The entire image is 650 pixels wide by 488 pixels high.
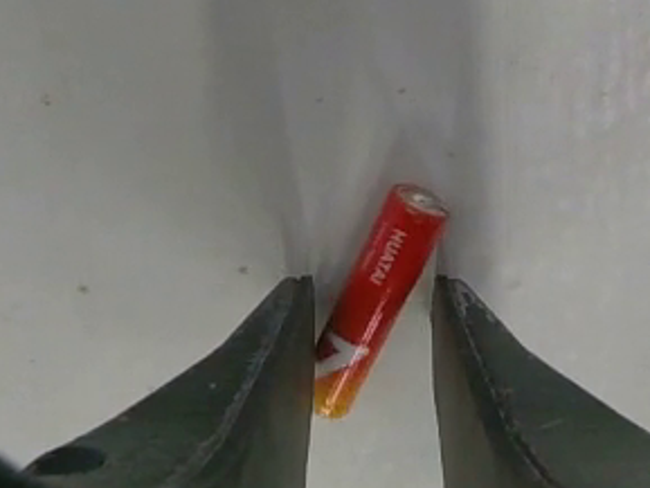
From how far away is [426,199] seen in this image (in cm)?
14.4

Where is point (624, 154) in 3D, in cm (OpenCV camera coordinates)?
(4.8, -1.4, 13.7)

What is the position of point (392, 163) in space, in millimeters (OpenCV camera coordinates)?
(11, -13, 143)

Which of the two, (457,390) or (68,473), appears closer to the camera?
(68,473)

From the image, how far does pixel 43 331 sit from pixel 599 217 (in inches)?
4.01

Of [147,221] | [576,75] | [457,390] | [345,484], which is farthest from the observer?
[345,484]

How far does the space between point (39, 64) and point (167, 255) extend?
0.126 feet

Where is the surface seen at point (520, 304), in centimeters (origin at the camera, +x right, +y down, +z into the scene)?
(3.4, 1.0, 15.1)

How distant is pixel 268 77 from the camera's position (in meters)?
0.139

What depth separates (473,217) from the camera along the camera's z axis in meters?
0.145

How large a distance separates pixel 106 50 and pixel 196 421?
0.242ft

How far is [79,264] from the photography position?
0.521 feet

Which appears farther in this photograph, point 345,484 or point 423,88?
point 345,484

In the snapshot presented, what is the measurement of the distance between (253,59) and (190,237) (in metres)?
0.034

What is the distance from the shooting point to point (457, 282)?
143mm

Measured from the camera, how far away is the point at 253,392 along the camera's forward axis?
0.097 meters

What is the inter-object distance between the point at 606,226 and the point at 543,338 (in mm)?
24

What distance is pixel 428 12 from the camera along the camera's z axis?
131 mm

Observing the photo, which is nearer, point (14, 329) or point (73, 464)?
point (73, 464)

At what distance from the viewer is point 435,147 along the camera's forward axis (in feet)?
0.461

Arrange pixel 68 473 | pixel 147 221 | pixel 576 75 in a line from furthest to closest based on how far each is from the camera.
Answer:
pixel 147 221
pixel 576 75
pixel 68 473

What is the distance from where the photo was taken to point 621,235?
143 mm
